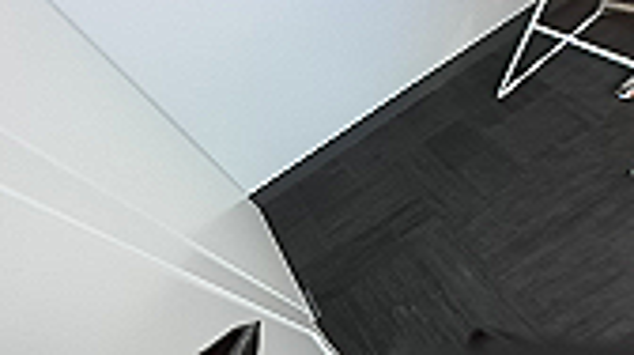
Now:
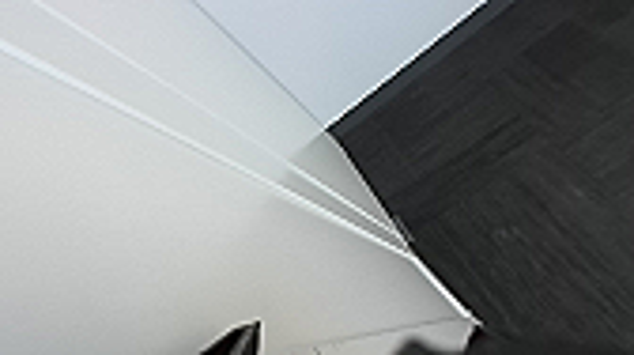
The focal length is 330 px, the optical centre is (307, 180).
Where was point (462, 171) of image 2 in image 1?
[369, 247]
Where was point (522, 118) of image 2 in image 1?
[422, 201]
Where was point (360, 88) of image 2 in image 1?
[281, 161]
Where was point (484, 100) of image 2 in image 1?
[392, 181]
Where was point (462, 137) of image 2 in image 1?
[371, 214]
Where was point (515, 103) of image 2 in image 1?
[417, 186]
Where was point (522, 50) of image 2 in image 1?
[424, 141]
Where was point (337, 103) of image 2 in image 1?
[263, 172]
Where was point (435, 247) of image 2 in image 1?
[340, 323]
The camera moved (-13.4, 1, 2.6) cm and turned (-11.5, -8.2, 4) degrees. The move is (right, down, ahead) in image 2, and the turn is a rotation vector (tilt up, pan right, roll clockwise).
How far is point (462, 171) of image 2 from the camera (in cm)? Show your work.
In image 1: (369, 247)
Lens distortion: small
Without the rotation = (369, 247) rotated by (11.5, 8.2, -4) degrees = (420, 175)
Shift in x = 420 - 462 = -42 px
Pixels from centre = 420 - 307 = 113 px
Depth = (focal length * move right - pixels from centre * move ahead) / shift = (330 * (-13.4) - 113 * 2.6) / (-42) = (-4422 - 293.8) / (-42) = -4715.8 / (-42) = 112.3 cm
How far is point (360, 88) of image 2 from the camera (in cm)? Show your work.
In image 1: (281, 161)
Lens distortion: small
Without the rotation = (281, 161) rotated by (11.5, 8.2, -4) degrees = (325, 93)
Shift in x = 325 - 360 = -35 px
Pixels from centre = 325 - 307 = 18 px
Depth = (focal length * move right - pixels from centre * move ahead) / shift = (330 * (-13.4) - 18 * 2.6) / (-35) = (-4422 - 46.8) / (-35) = -4468.8 / (-35) = 127.7 cm
